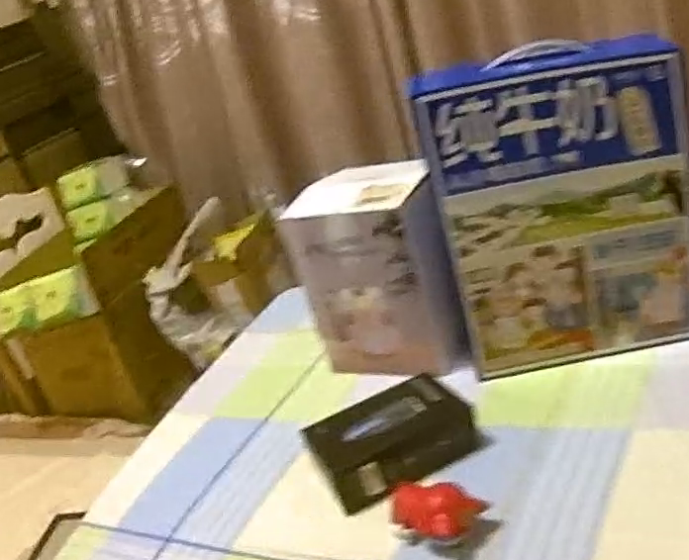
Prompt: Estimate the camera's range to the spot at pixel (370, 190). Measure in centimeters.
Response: 70.8

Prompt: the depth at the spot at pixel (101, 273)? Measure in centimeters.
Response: 139.9

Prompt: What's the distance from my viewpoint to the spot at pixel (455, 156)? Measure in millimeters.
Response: 609

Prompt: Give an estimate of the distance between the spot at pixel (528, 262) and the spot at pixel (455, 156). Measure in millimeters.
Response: 116

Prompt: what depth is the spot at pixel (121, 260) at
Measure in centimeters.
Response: 146.5

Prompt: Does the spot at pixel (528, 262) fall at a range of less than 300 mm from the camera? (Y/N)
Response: N.

